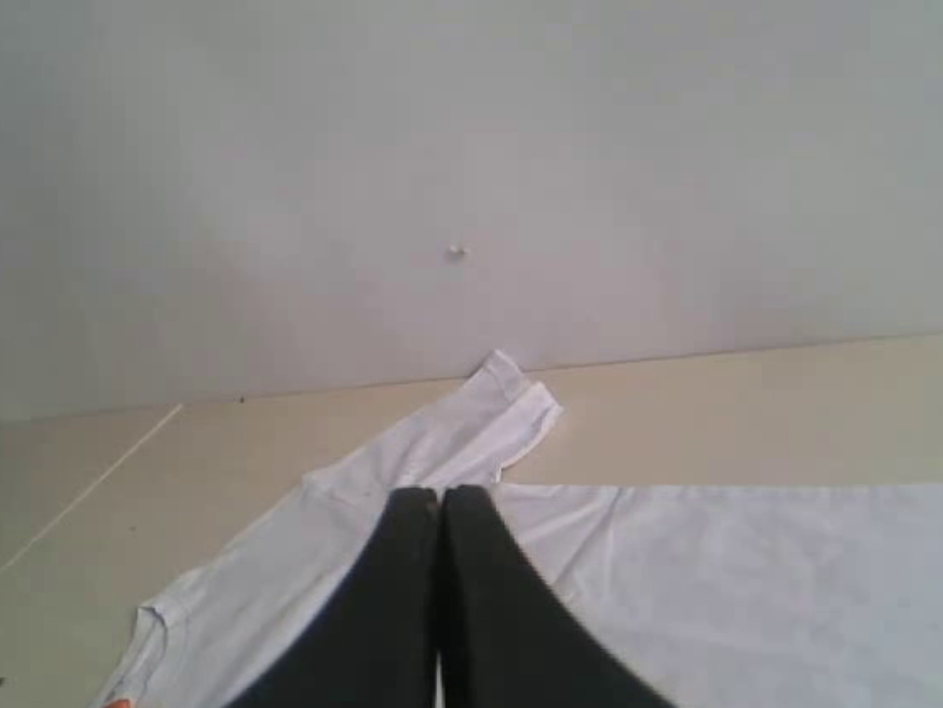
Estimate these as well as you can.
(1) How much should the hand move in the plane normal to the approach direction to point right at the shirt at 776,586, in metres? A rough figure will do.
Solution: right 0.18 and down 0.21
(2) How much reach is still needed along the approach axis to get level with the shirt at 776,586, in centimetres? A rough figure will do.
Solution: 25
